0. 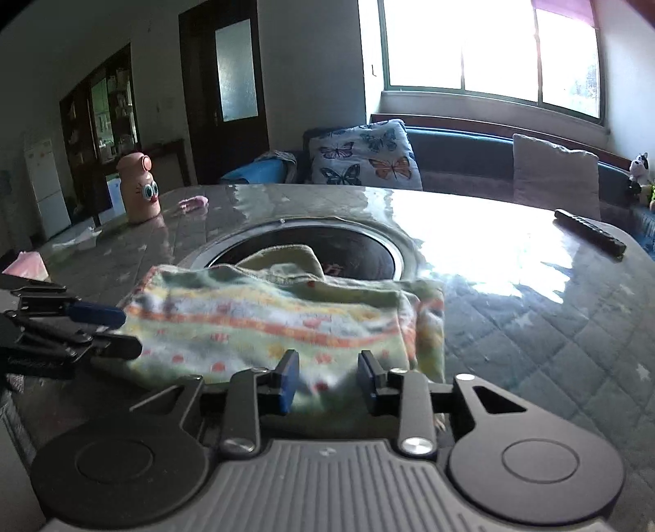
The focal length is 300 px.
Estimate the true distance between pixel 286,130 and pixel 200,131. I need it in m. Just about 1.00 meters.
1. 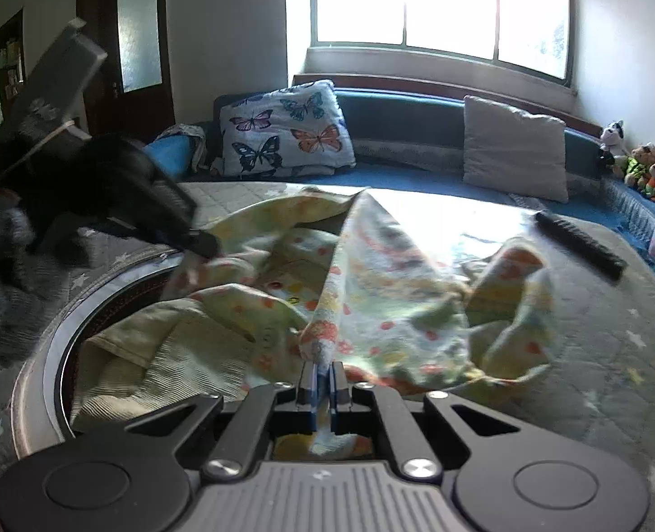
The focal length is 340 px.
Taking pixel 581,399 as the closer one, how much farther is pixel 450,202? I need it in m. About 0.29 meters further away.
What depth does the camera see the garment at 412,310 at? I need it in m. Approximately 0.22 meters.
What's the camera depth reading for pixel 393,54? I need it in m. Pixel 393,54 sits about 1.98 meters away.
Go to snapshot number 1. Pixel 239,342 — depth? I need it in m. 0.22 meters from the camera.
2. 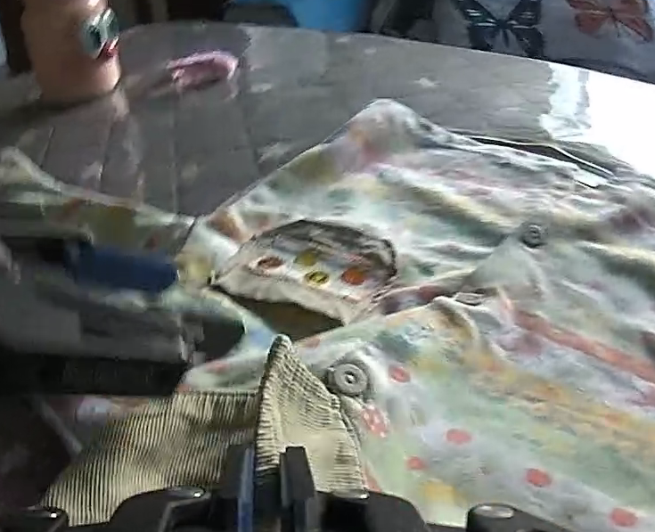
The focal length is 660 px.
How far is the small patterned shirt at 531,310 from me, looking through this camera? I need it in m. The small patterned shirt at 531,310 sits about 0.30 meters away.
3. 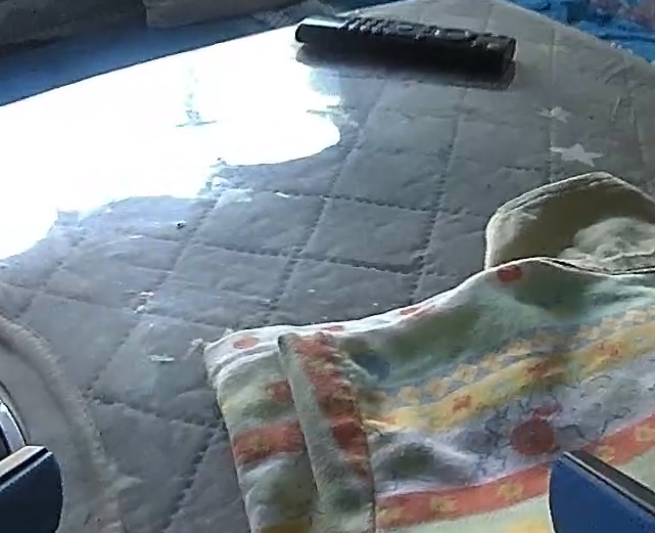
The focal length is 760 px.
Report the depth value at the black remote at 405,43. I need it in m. Depth: 0.53 meters.
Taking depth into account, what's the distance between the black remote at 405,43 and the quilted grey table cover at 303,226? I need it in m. I'd say 0.23 meters.
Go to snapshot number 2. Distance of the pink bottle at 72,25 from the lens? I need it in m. The pink bottle at 72,25 sits about 0.54 meters away.
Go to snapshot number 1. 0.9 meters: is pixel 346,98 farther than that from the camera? Yes.
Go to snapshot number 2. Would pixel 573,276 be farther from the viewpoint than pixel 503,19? No.
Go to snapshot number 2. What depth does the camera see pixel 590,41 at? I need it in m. Roughly 1.44 meters.
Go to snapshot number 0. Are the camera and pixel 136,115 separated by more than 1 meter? Yes.
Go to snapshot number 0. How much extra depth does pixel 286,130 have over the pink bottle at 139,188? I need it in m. Estimated 1.51 meters.
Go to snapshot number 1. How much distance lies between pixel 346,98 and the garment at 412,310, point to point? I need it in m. The distance is about 1.62 meters.
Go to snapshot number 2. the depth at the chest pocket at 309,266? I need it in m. The depth is 0.34 meters.
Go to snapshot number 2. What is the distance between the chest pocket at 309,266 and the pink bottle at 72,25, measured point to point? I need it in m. It's about 0.38 meters.
